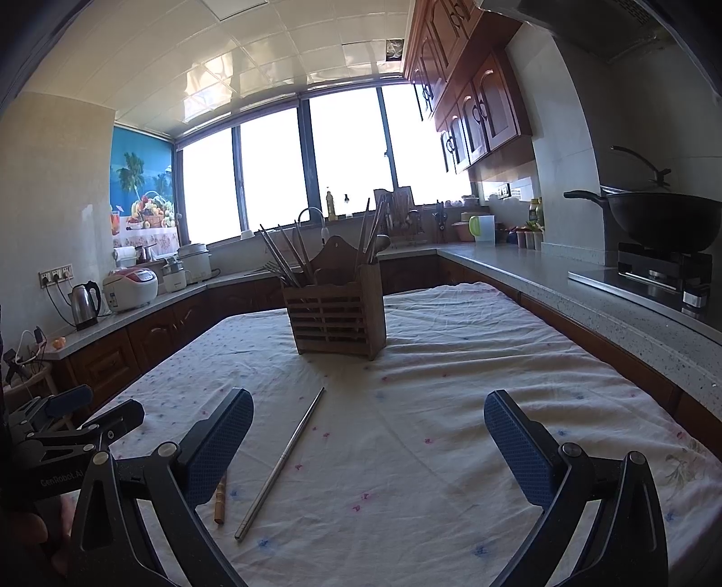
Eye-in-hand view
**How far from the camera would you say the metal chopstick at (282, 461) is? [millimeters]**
That's 214 millimeters.

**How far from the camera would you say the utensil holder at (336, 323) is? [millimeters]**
That's 412 millimeters.

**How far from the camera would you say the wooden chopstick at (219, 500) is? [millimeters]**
That's 163 millimeters.

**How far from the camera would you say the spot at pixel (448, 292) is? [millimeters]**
That's 689 millimeters.

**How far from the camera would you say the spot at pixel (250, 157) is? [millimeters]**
That's 2018 millimeters.

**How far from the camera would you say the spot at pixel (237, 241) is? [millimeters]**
That's 2045 millimeters.

